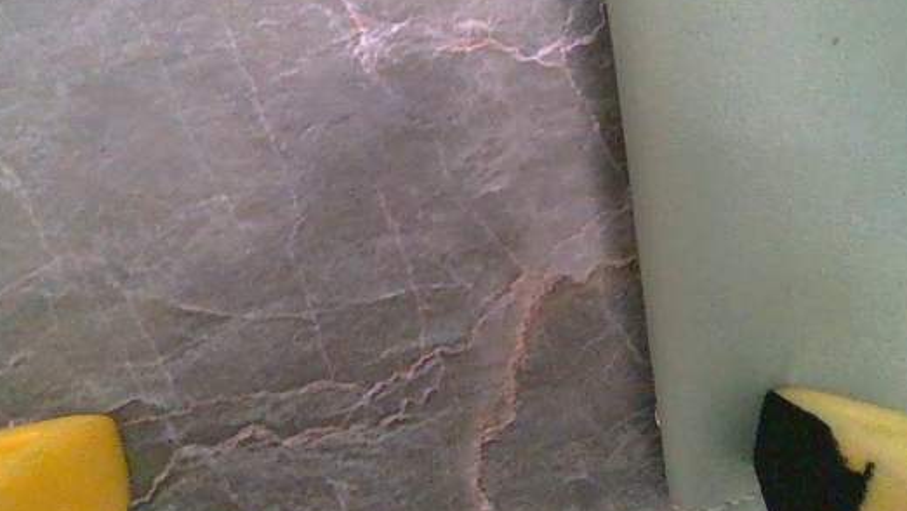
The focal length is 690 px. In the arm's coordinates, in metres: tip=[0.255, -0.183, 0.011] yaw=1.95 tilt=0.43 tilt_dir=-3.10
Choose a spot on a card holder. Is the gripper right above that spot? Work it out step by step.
Card holder: pixel (798, 101)
Going straight down, the gripper lands at: (428, 412)
Offset right in the image ≈ 0.044 m
Offset up in the image ≈ 0.043 m
Image right, in the arm's axes = (cos(yaw), sin(yaw)) = (cos(1.95), sin(1.95)) = (-0.370, 0.929)
Image up, in the arm's axes = (-sin(yaw), cos(yaw)) = (-0.929, -0.370)
Move = offset right × image right + offset up × image up = 0.044 × (-0.370, 0.929) + 0.043 × (-0.929, -0.370) = (-0.056, 0.025) m
Target = tip + move = (0.255, -0.183) + (-0.056, 0.025) = (0.199, -0.158) m
Distance to move = √((-0.056)² + 0.025²) = 0.061 m
Lined up (within 0.02 m)? 0.061 ≥ 0.02, so no
